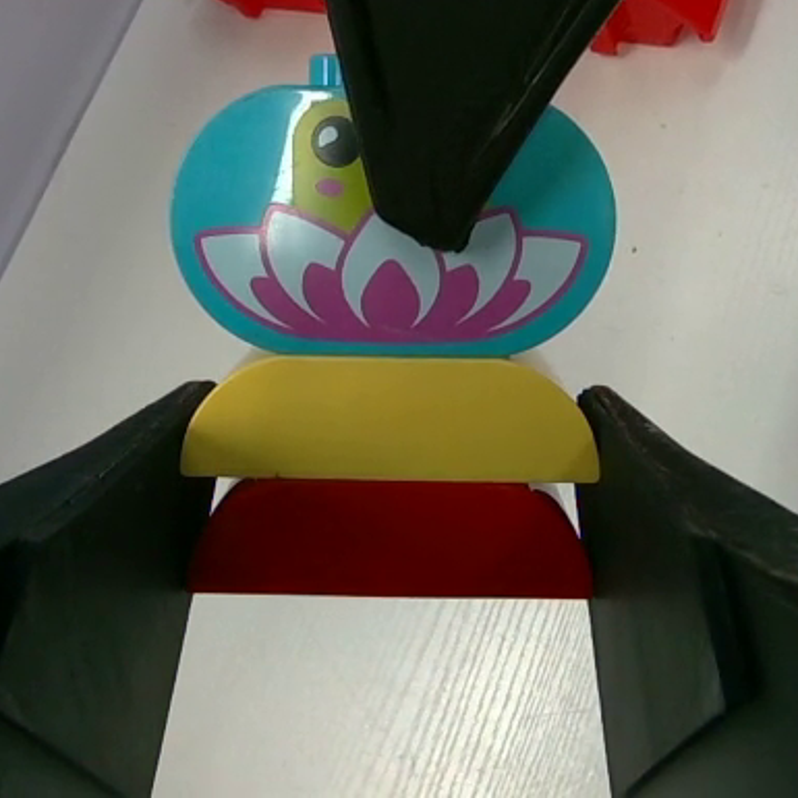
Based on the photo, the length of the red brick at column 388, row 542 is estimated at 6 centimetres.
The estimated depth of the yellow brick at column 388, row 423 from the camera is 12 centimetres.
